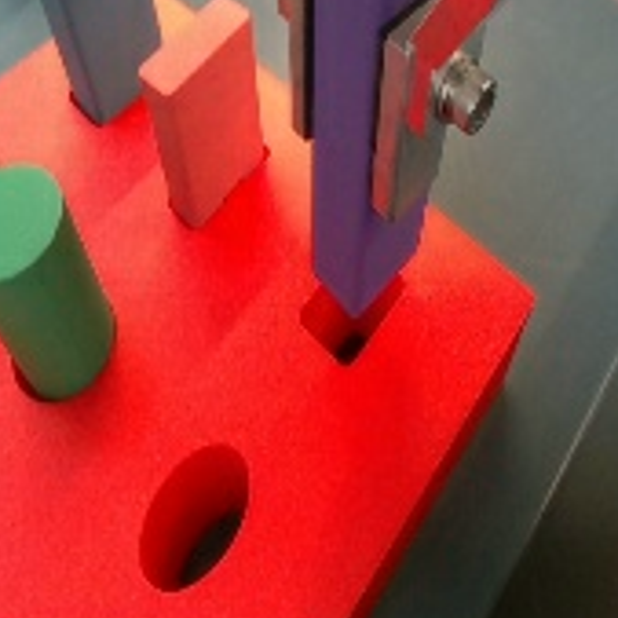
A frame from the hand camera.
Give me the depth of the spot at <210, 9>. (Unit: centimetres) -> 19.5 centimetres.
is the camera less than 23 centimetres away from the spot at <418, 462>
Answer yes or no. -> Yes.
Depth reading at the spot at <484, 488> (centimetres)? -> 22.6 centimetres.
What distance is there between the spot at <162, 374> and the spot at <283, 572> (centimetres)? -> 6.4 centimetres.
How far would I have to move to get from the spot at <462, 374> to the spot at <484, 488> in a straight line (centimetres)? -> 5.2 centimetres.
